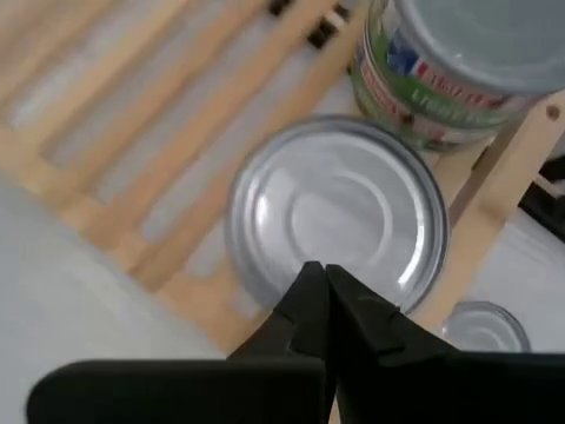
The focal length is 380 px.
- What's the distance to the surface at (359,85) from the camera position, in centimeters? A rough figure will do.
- 18 centimeters
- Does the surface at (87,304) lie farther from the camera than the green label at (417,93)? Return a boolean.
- true
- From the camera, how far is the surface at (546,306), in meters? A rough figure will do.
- 0.34 meters
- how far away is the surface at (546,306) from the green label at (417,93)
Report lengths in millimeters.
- 296 millimeters
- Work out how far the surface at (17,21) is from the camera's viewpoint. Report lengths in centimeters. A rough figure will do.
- 18 centimeters
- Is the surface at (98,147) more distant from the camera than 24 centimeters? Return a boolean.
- false
